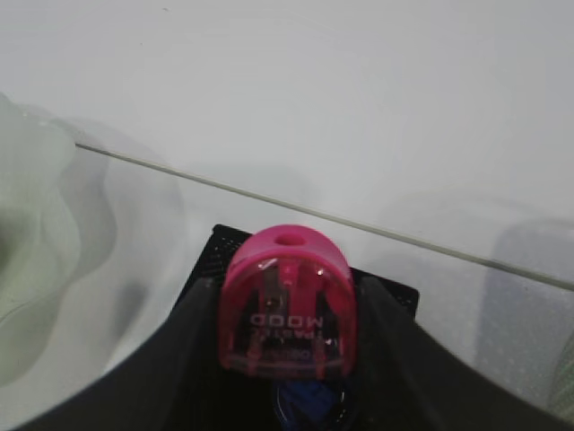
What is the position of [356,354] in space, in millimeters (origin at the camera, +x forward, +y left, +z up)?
(109, -17, -38)

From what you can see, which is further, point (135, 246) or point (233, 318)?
point (135, 246)

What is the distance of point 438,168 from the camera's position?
0.984 ft

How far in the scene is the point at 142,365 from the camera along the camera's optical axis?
3.01 inches

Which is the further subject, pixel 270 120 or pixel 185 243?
pixel 270 120

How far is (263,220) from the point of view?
0.28 meters

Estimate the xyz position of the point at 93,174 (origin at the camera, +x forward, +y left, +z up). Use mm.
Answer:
(302, 133, 16)

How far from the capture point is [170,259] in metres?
0.27

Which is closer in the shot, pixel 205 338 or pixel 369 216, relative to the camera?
pixel 205 338

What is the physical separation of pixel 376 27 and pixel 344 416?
310mm

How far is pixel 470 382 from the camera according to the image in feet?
0.24

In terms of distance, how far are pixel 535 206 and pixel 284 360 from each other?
0.771 ft

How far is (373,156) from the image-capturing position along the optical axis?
0.31m

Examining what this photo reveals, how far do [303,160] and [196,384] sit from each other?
23.2 cm

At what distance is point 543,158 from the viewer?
0.30 meters

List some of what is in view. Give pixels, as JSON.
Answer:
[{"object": "pen holder", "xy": [395, 291]}]

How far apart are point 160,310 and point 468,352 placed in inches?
6.60

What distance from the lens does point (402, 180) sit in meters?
0.29
